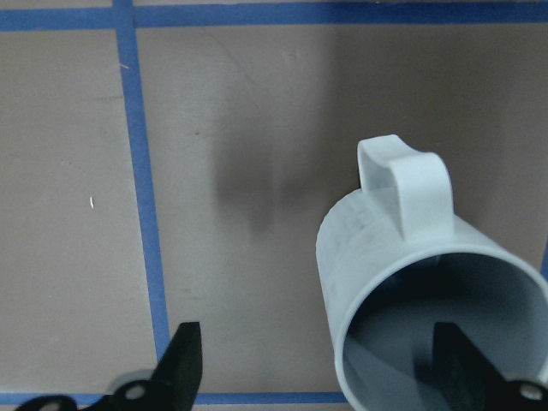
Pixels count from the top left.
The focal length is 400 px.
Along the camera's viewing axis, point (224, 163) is 21.8 centimetres out.
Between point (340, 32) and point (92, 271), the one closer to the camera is point (340, 32).
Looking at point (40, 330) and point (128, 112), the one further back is point (40, 330).
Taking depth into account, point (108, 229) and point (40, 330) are 8.7 centimetres apart.
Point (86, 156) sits 21.6 centimetres from the camera.
